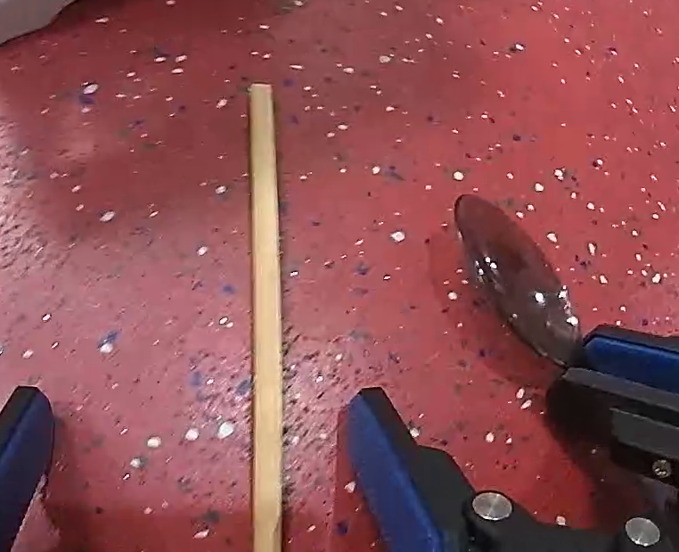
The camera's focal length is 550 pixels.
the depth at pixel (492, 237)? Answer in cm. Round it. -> 14 centimetres
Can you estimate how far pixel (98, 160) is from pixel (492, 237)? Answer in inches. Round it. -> 4 inches
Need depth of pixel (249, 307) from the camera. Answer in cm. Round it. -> 13 centimetres
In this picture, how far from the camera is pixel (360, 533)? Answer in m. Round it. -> 0.12 metres
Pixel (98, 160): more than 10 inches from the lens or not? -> no
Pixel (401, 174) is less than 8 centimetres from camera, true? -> no
